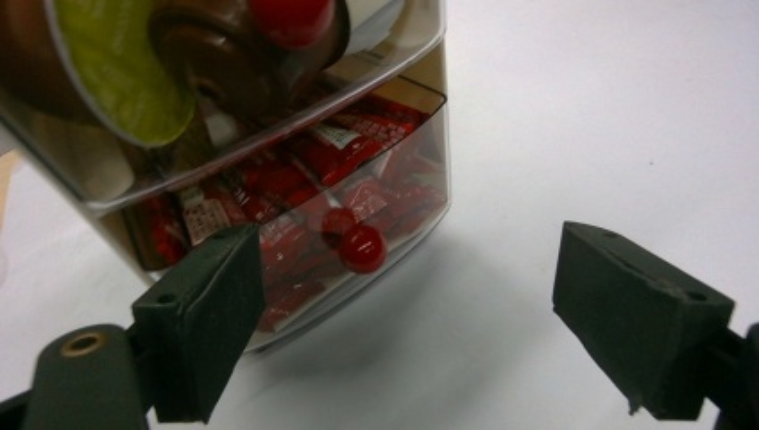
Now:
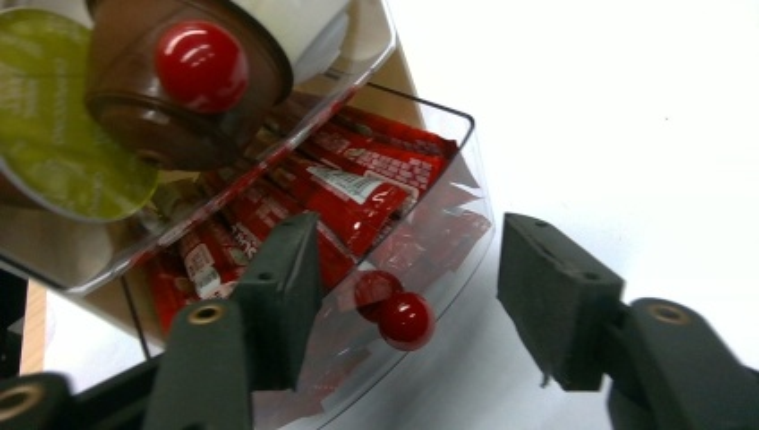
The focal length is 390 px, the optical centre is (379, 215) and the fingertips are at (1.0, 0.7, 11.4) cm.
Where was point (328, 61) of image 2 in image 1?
[377, 39]
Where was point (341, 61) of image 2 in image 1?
[385, 45]
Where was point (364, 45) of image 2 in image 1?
[410, 34]
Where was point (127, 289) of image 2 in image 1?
[131, 224]
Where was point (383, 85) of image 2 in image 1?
[413, 79]
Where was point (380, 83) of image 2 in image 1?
[411, 77]
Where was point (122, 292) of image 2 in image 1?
[126, 225]
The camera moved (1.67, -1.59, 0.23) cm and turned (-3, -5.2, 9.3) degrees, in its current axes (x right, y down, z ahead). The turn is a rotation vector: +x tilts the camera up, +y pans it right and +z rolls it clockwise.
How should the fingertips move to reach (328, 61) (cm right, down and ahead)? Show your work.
Same point in image 1: (377, 39)
Lens distortion: small
With the camera's turn undone = (377, 39) rotated by (3, 5.2, -9.3) degrees = (382, 14)
Disparity in x = 382 - 328 = 54 px
Pixels from centre = 382 - 379 = 3 px
Depth = (focal length * move right - pixels from centre * move ahead) / disparity = (390 * 1.67 - 3 * 0.23) / 54 = (651.3 - 0.69) / 54 = 650.61 / 54 = 12.0 cm
Right of the camera = (x - centre x) * depth / focal length = (328 - 379) * 12.0 / 390 = -1.6 cm
Down from the camera = (y - centre y) * depth / focal length = (61 - 215) * 12.0 / 390 = -4.7 cm
Offset = (right, down, depth) - fingertips = (-1.6, -4.7, 12.0) - (1.0, 0.7, 11.4) = (-2.6, -5.4, 0.6) cm
If I closed now, would that point be between the fingertips? no
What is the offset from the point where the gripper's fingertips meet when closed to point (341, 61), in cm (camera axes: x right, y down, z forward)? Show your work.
Same point in image 1: (385, 45)
Lens distortion: small
With the camera's turn undone = (385, 45) rotated by (3, 5.2, -9.3) degrees = (391, 18)
Disparity in x = 391 - 341 = 50 px
Pixels from centre = 391 - 379 = 12 px
Depth = (focal length * move right - pixels from centre * move ahead) / disparity = (390 * 1.67 - 12 * 0.23) / 50 = (651.3 - 2.76) / 50 = 648.54 / 50 = 13.0 cm
Right of the camera = (x - centre x) * depth / focal length = (341 - 379) * 13.0 / 390 = -1.3 cm
Down from the camera = (y - centre y) * depth / focal length = (61 - 215) * 13.0 / 390 = -5.1 cm
Offset = (right, down, depth) - fingertips = (-1.3, -5.1, 13.0) - (1.0, 0.7, 11.4) = (-2.3, -5.8, 1.6) cm
If I closed now, would that point be between the fingertips? no
